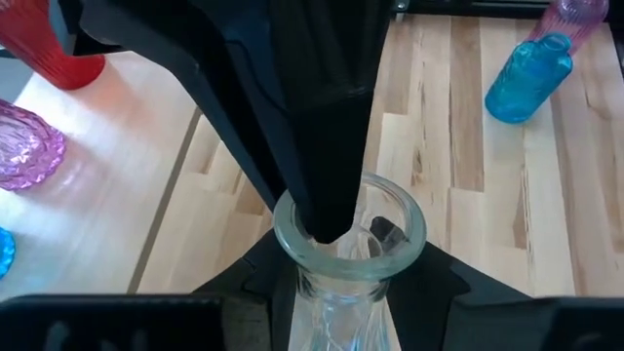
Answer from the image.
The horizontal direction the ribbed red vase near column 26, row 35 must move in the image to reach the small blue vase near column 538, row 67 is right.
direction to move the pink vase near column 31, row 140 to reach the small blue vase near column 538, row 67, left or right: right
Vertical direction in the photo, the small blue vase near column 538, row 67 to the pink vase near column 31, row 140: down.
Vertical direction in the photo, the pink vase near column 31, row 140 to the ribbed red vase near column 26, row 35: up.
